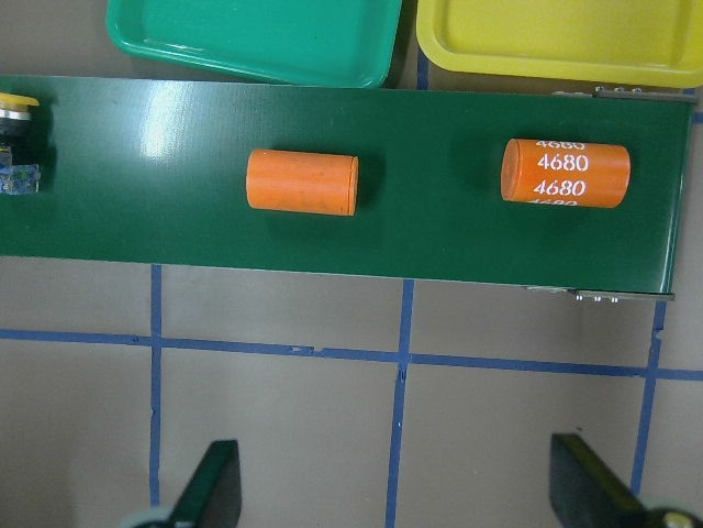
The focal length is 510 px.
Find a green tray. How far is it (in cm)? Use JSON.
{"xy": [145, 156], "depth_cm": 41.5}
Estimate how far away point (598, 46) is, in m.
0.451
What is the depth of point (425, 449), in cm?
51.0
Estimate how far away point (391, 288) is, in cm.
48.9
